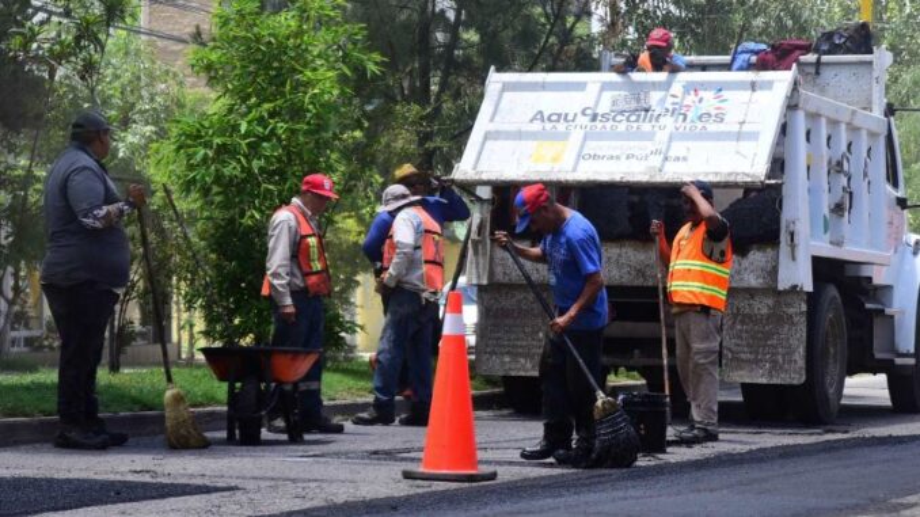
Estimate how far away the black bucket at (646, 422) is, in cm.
1235.9
